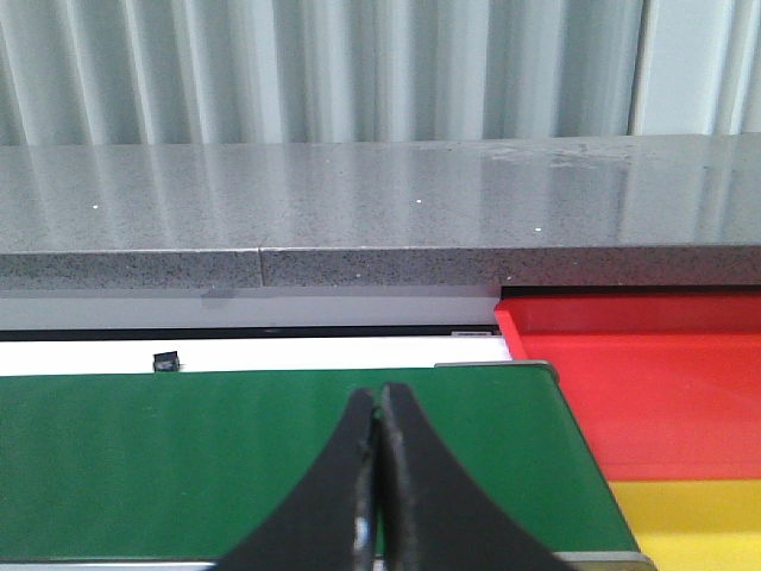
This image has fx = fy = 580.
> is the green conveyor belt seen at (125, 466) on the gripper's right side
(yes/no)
No
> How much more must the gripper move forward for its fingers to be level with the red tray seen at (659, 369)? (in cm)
33.5 cm
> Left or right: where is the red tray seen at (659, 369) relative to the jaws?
Right
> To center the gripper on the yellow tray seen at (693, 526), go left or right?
Right
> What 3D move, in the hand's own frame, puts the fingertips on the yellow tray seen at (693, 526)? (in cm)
Right by 17.2 cm, down by 17.8 cm, forward by 16.2 cm
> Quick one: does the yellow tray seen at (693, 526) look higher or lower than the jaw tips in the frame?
Lower
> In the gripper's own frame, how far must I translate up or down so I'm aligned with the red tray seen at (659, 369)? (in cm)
Down by 17.7 cm
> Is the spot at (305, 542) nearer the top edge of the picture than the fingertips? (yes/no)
No
